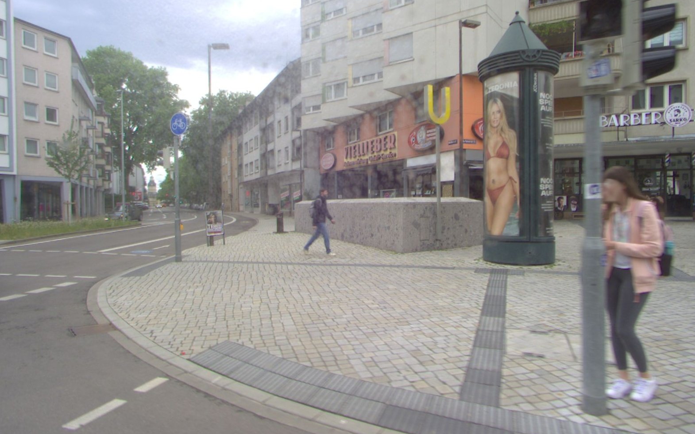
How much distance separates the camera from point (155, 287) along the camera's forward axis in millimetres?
8106

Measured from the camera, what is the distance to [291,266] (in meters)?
10.3

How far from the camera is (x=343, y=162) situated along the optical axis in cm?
3246

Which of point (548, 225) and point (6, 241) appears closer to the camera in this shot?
point (548, 225)

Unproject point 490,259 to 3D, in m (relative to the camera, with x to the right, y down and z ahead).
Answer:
(3.18, 0.90, 9.82)

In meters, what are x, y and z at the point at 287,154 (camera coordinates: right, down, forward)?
(-5.81, -5.85, 41.82)

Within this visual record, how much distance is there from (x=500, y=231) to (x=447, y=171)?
12.1 m

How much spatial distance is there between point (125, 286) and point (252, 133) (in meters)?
48.1

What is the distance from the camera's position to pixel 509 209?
31.2 feet

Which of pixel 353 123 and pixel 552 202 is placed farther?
pixel 353 123

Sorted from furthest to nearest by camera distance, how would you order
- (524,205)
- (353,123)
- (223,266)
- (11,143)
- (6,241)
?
(11,143) → (353,123) → (6,241) → (223,266) → (524,205)

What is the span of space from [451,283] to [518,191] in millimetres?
2918

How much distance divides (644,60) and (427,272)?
20.7 ft

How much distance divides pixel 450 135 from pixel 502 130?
38.8 feet

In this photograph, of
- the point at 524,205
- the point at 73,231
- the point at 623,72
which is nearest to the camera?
the point at 623,72

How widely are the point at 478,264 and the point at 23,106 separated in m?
38.8

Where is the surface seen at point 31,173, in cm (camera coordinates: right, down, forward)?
(-2583, -342, 3464)

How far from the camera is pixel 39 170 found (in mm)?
35214

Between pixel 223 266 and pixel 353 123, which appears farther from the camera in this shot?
pixel 353 123

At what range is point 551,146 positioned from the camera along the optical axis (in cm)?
950

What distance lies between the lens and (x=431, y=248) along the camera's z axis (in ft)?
40.3

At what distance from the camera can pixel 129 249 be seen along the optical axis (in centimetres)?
1519

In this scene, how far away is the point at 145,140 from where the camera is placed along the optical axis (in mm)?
73153
